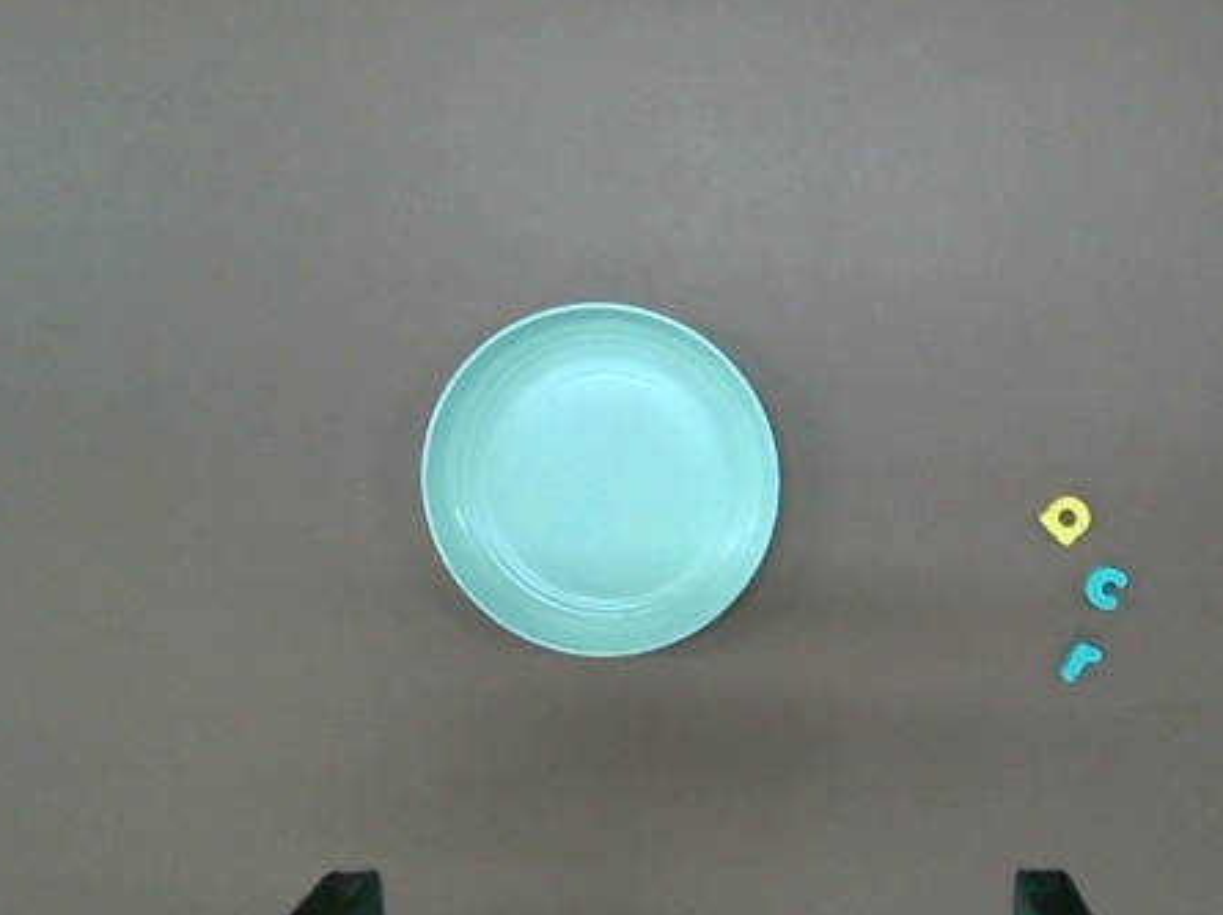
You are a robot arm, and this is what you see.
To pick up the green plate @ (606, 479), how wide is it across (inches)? 7.9 in or so.
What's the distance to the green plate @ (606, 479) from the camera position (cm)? 61.0 cm, roughly.
